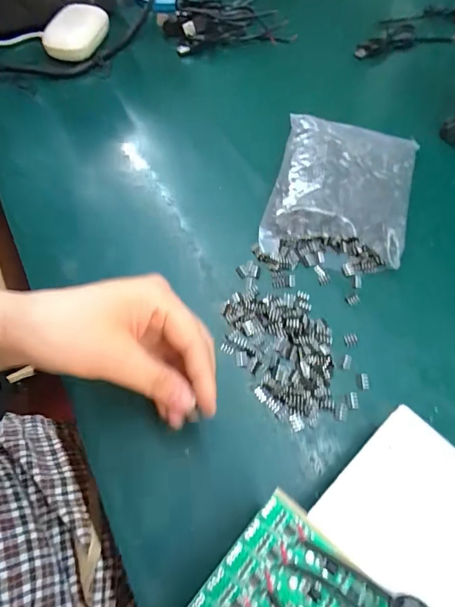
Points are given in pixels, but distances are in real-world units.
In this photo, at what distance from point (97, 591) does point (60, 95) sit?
45.7cm

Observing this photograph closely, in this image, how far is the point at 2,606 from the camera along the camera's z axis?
0.239 m

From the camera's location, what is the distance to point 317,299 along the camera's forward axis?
0.298 meters

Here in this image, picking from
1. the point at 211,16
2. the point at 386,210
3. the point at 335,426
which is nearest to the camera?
the point at 335,426

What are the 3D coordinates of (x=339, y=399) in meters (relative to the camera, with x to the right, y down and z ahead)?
(0.076, 0.065, 0.258)

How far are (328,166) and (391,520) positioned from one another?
26.1 cm

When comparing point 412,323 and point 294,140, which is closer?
point 412,323

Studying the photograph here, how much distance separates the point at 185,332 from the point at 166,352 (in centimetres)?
2.9

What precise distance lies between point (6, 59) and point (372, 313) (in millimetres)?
479

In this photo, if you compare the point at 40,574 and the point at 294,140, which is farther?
the point at 294,140

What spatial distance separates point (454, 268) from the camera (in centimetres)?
31.1

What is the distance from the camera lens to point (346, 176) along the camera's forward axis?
321 mm

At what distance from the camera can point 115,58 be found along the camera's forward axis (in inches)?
17.24

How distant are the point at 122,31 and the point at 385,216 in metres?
0.401

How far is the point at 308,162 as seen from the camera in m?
0.331

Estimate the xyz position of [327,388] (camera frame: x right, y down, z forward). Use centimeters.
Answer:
(6.9, 5.8, 26.2)

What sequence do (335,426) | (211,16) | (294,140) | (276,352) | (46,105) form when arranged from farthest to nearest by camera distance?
(211,16) → (46,105) → (294,140) → (276,352) → (335,426)

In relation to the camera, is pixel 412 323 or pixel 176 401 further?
pixel 412 323

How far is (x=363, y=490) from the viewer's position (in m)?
0.202

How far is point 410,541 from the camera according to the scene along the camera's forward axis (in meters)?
0.189

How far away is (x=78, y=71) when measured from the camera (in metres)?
0.426

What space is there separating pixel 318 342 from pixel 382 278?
81 mm

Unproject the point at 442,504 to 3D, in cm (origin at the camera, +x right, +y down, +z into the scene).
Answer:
(11.3, 10.6, 19.9)
